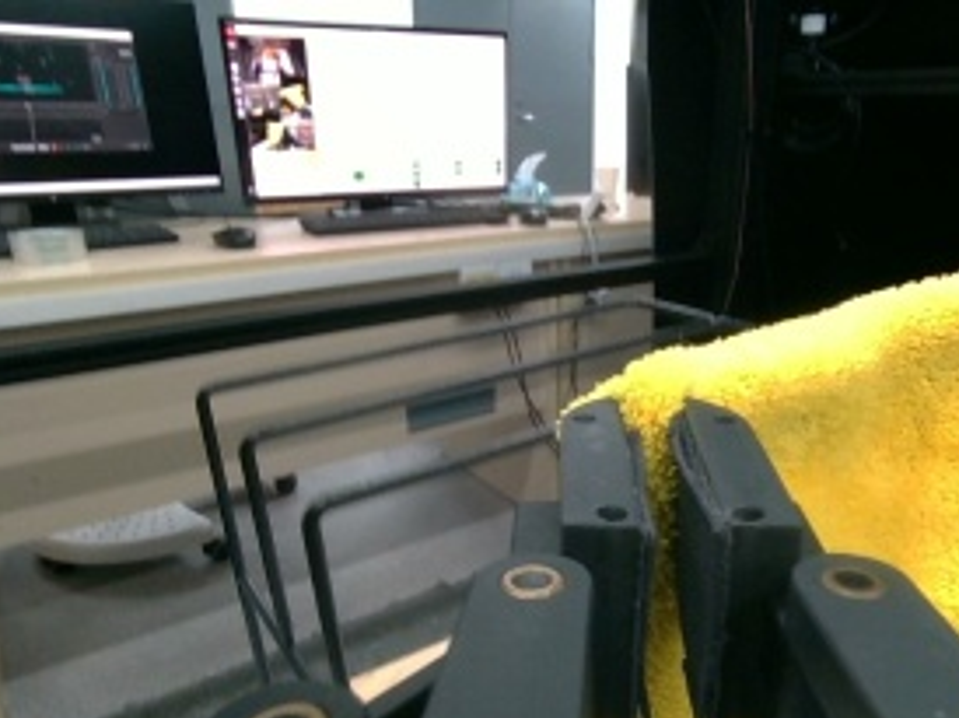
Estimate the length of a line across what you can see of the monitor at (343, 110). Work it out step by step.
Real span ≈ 58.9 cm
Endpoints: (232, 110), (505, 110)
Apparent span = 505 - 232 = 273 px
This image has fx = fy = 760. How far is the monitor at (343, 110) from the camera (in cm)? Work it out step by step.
Depth = focal length · real span / apparent span = 760 · 58.9 / 273 = 164.0 cm
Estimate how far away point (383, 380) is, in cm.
150.3
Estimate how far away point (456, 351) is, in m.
1.580
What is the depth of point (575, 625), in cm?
6.5
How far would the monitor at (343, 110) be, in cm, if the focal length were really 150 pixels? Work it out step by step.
Depth = focal length · real span / apparent span = 150 · 58.9 / 273 = 32.4 cm
